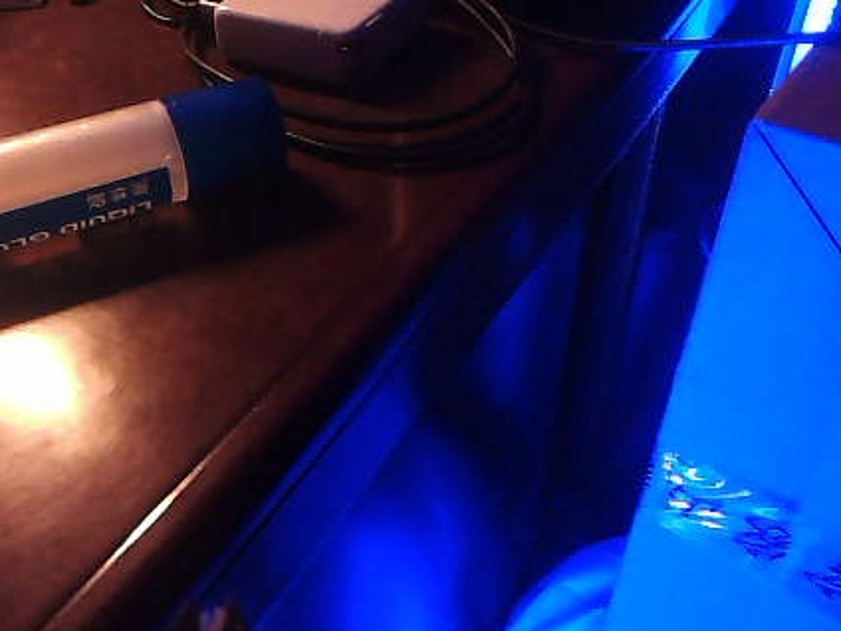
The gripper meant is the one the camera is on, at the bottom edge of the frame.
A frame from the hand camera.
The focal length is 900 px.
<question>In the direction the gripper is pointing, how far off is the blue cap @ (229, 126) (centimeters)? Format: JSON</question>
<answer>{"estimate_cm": 24.1}</answer>
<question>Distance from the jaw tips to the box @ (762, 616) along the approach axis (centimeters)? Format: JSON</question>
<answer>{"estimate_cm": 20.4}</answer>
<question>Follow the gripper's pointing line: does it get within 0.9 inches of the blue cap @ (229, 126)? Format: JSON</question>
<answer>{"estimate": false}</answer>
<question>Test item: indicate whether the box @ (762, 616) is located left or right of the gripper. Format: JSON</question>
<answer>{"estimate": "right"}</answer>
